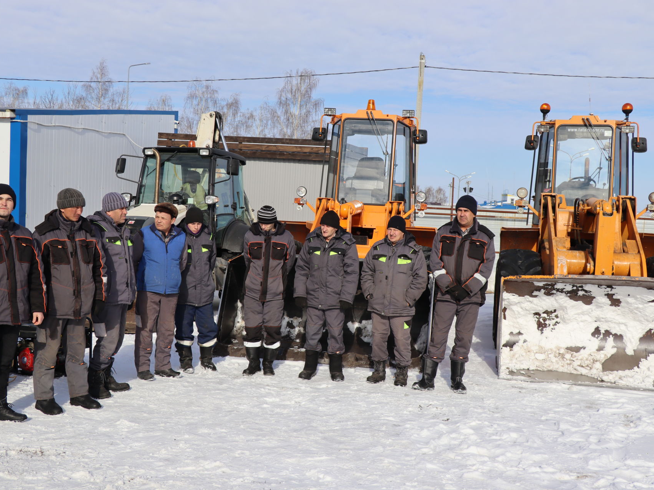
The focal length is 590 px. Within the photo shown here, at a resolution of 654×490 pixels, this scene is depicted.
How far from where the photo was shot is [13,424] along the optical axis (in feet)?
13.6

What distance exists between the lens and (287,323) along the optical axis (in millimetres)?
6562

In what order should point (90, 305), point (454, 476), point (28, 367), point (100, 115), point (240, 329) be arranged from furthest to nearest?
1. point (100, 115)
2. point (240, 329)
3. point (28, 367)
4. point (90, 305)
5. point (454, 476)

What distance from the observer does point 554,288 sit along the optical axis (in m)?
5.93

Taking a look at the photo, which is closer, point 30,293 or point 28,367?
point 30,293

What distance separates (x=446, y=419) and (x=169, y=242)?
9.48 ft

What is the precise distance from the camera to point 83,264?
4.45m

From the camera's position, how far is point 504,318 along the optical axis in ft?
19.2

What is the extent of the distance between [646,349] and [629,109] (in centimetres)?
339

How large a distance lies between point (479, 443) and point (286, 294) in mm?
3025

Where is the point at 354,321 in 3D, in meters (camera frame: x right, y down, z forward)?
(0.30, 0.82, 6.41)

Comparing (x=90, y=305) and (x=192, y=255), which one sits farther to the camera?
(x=192, y=255)

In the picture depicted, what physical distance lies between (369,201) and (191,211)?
2.93 metres

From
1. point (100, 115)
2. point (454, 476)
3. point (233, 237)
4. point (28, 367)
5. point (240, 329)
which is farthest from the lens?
point (100, 115)

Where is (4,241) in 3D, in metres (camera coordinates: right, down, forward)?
(-2.20, -0.02, 4.02)

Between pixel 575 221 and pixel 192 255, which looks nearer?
pixel 192 255

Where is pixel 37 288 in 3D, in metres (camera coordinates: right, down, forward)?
(-2.05, 0.31, 4.17)

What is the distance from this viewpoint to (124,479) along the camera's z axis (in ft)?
10.9

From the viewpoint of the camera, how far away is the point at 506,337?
5815 millimetres

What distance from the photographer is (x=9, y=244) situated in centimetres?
404

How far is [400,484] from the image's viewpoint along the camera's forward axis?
11.2ft

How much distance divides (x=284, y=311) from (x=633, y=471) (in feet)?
12.5

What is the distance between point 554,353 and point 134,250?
13.3 feet
